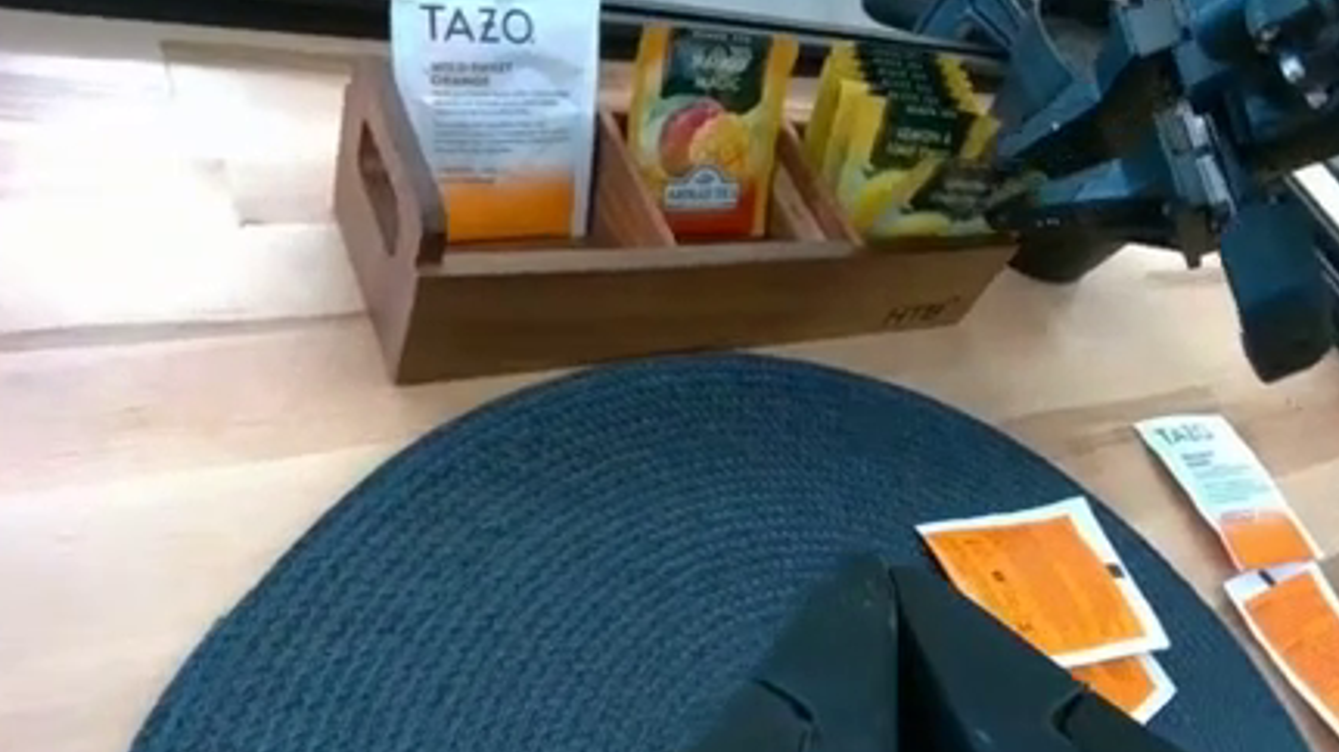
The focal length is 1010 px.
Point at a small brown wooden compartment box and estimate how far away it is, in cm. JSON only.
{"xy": [545, 306], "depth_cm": 30.7}
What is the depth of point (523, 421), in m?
0.314
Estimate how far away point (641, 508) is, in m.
0.314
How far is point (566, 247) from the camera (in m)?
0.349
